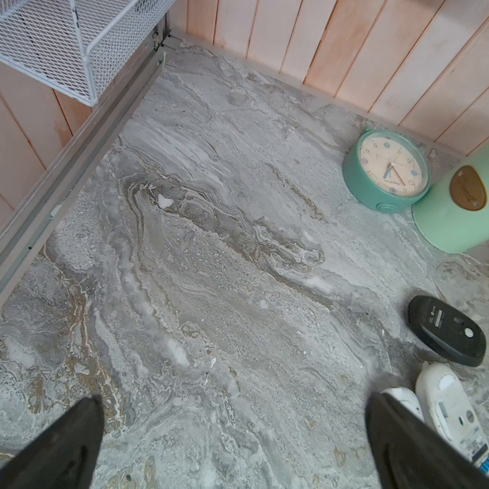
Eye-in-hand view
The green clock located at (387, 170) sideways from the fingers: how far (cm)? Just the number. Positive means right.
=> +22.1
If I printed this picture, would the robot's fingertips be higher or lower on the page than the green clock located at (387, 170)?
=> lower
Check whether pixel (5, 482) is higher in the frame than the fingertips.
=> no
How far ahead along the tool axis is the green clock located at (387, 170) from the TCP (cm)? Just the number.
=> 34.5
